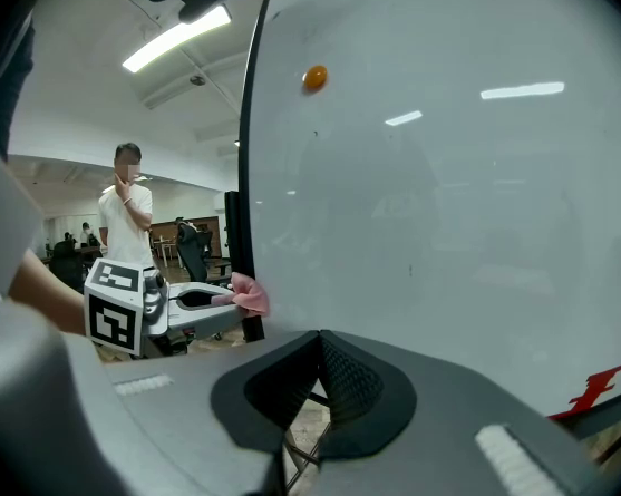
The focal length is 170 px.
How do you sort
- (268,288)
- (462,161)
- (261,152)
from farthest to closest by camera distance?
1. (268,288)
2. (261,152)
3. (462,161)

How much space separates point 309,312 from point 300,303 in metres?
0.02

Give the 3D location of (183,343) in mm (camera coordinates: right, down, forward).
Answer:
(-169, 125, 176)

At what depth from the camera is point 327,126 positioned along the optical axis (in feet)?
0.49

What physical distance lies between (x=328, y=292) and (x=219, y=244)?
589.4 cm

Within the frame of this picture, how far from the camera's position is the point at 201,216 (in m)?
4.81

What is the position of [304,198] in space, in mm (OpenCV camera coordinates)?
(-6, -53, 178)

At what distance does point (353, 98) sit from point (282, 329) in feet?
0.97

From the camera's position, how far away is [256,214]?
8.47 inches

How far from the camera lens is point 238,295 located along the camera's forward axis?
0.21 metres

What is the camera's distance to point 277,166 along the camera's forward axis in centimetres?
18.8

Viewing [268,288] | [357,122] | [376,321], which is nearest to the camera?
[357,122]

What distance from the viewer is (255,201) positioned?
0.21 meters

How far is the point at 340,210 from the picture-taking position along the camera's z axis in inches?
6.32

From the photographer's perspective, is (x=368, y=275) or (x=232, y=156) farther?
(x=232, y=156)

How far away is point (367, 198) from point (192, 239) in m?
2.01

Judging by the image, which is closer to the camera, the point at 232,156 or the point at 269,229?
the point at 269,229

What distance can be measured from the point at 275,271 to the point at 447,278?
7.51 inches

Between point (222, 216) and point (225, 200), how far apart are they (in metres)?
5.41

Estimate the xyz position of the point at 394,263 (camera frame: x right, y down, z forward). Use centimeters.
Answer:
(7.7, 1.4, 14.4)

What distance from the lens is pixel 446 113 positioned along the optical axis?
9.5 centimetres

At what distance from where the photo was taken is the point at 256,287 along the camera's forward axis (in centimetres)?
22.4
